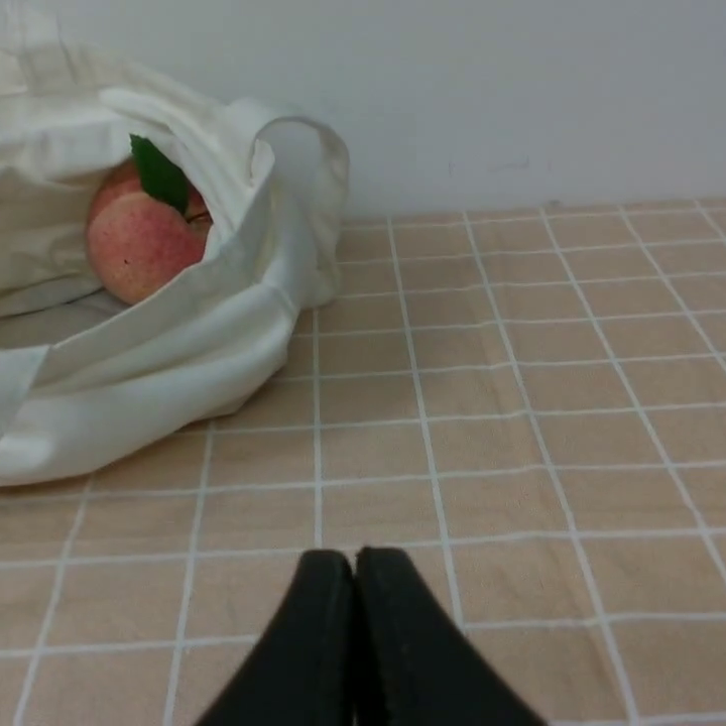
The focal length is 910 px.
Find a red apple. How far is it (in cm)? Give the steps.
Pixel: (144, 243)
Edges: (96, 272), (179, 214)
Size in pixels = √((179 - 96)² + (272 - 214)²) = 101 px
Real size ≈ 5.3 cm
Depth = focal length · real size / size in pixels = 910 · 5.3 / 101 = 47.8 cm
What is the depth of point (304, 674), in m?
0.084
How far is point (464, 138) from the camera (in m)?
0.564
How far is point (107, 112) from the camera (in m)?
0.471
